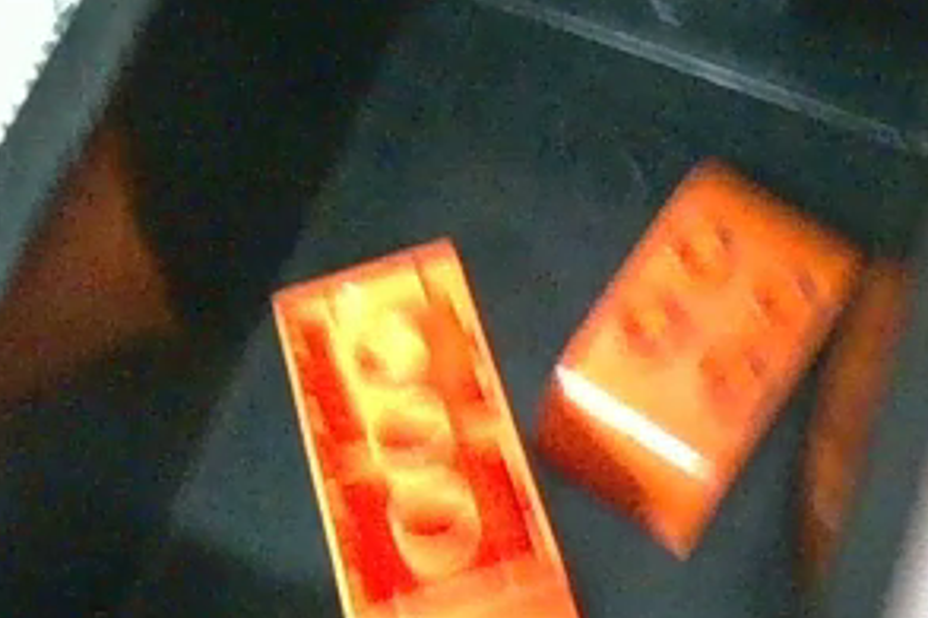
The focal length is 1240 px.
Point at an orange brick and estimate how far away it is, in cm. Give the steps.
Position in the image: (457, 594)
Endpoints: (323, 517), (523, 455)
Size in pixels = √((523 − 323)² + (517 − 455)²) = 209 px
Physical size ≈ 3.1 cm
Depth = focal length × physical size ÷ size in pixels = 1240 × 3.1 ÷ 209 = 18.4 cm
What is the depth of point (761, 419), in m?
0.22
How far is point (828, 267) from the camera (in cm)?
20.7
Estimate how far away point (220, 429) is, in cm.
21.6
